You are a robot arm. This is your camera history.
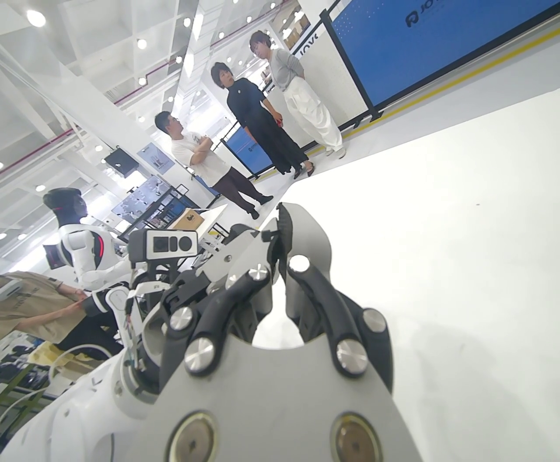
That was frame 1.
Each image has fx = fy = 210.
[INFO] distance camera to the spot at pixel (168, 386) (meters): 0.05
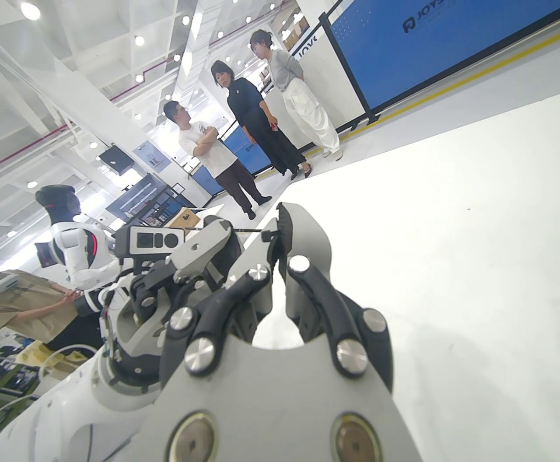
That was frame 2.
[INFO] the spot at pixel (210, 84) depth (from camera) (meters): 4.55
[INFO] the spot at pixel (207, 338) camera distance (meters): 0.06
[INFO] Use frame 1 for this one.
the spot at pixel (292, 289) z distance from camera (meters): 0.09
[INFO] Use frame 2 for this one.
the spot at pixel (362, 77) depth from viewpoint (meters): 2.06
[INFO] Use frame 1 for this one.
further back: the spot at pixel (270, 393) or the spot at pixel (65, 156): spot at pixel (65, 156)
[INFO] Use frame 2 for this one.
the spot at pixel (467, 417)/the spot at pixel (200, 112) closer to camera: spot at pixel (467, 417)
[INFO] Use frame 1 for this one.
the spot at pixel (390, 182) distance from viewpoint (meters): 0.40
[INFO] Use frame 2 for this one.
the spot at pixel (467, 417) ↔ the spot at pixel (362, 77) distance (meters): 2.60
